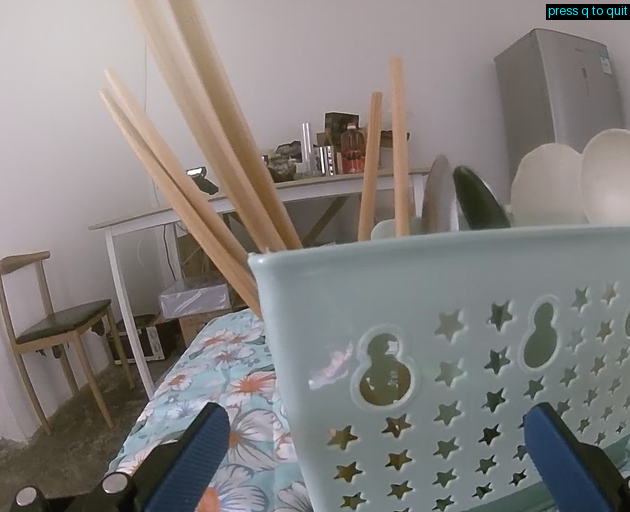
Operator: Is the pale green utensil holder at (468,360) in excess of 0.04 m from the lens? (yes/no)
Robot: Yes.
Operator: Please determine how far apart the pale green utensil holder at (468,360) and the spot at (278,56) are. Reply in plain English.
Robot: Roughly 2.52 m.
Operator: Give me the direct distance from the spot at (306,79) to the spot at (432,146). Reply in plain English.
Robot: That's roughly 0.92 m.
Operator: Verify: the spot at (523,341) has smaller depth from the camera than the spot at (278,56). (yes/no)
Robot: Yes.
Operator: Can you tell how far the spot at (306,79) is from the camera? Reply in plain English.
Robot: It's about 2.20 m away.
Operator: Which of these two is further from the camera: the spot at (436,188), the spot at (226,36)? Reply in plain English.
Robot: The spot at (226,36), I'd say.
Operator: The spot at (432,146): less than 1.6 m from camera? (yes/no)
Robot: No.
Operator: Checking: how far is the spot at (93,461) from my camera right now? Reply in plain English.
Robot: It's 0.94 m away.
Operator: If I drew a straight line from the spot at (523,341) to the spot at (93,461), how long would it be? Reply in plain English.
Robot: I get 1.36 m.
